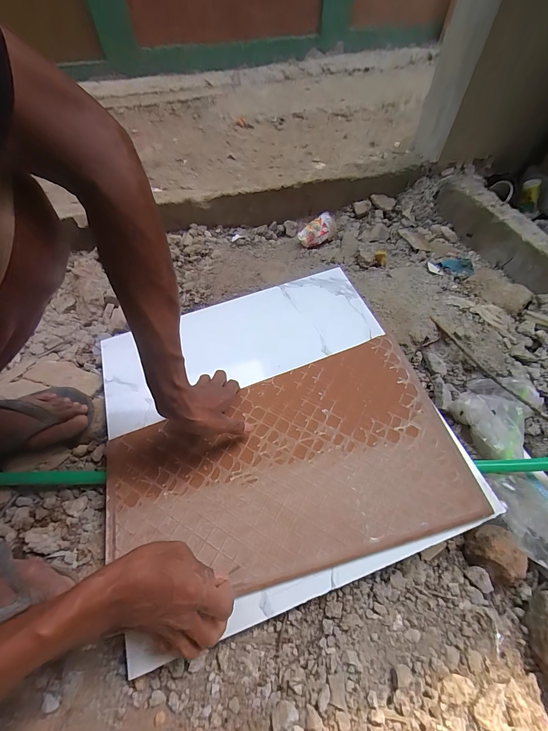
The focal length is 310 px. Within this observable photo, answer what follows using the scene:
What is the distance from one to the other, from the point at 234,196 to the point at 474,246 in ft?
2.085

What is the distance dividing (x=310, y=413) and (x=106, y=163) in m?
0.380

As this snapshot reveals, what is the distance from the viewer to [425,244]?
31.71 inches

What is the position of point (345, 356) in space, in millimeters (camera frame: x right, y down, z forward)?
(122, -16, 531)

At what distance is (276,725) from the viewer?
1.091 feet

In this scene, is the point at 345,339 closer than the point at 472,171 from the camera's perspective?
Yes

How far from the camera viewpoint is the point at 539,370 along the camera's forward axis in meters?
0.604

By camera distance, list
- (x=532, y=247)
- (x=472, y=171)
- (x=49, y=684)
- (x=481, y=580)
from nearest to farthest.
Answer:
(x=49, y=684), (x=481, y=580), (x=532, y=247), (x=472, y=171)

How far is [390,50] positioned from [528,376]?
89.45 inches

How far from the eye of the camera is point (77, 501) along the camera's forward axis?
1.535 ft

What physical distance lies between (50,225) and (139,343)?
0.126m

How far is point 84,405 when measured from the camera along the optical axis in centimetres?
51.3

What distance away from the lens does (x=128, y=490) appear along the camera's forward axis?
0.440m

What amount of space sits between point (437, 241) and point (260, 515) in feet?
2.625

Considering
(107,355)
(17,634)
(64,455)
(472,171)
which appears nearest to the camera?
(17,634)

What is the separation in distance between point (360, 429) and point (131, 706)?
1.396 feet

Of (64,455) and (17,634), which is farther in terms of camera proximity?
(64,455)

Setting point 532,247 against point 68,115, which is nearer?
point 68,115

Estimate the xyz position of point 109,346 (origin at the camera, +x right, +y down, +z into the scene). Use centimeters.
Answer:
(-31.0, -3.6, 58.8)

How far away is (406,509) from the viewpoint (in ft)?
1.326

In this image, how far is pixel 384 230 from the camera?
2.806ft

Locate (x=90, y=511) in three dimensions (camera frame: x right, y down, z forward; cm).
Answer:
(-27.2, 21.7, 46.1)

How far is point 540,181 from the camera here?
2.774ft
